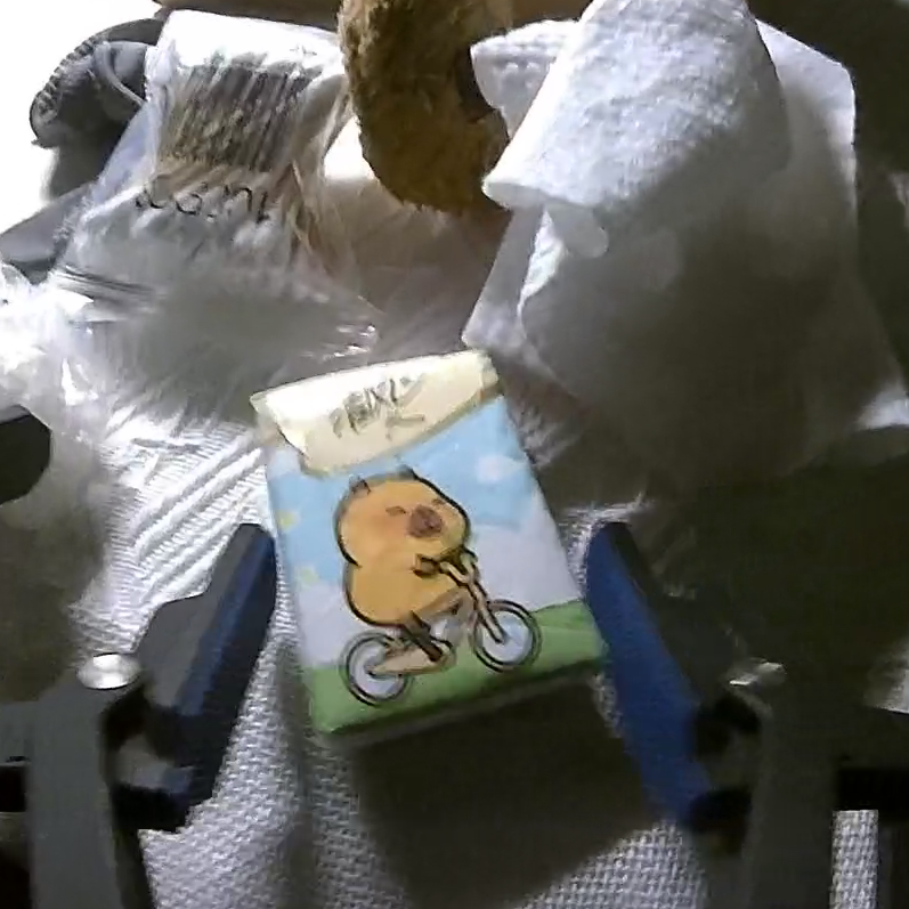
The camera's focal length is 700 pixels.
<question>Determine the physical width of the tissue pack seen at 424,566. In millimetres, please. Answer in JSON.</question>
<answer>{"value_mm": 44}</answer>
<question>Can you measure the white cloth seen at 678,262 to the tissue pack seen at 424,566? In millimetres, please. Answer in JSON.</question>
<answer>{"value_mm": 65}</answer>
